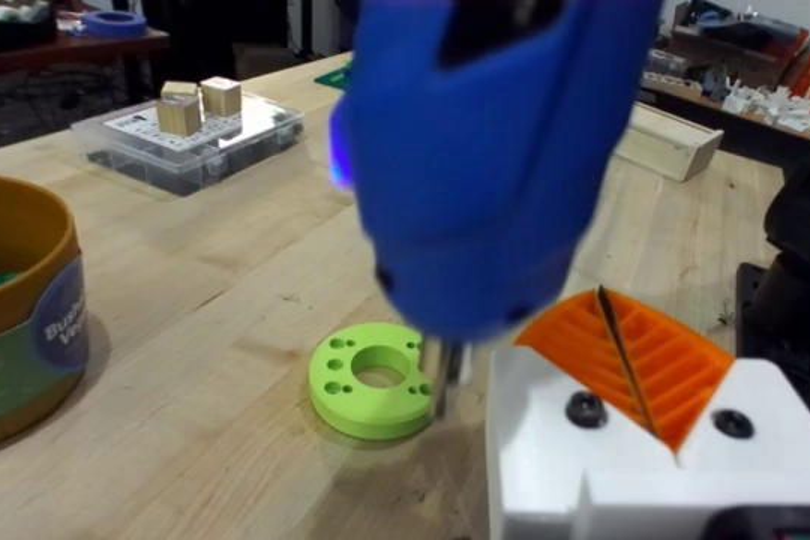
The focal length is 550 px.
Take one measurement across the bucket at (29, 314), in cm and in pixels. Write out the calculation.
True span ≈ 14.2 cm
Edge pixels: (41, 188), (41, 420)
Span in pixels = 420 - 188 = 232 px
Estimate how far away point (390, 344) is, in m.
0.37
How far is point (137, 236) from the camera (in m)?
0.46
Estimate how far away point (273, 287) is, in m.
0.43
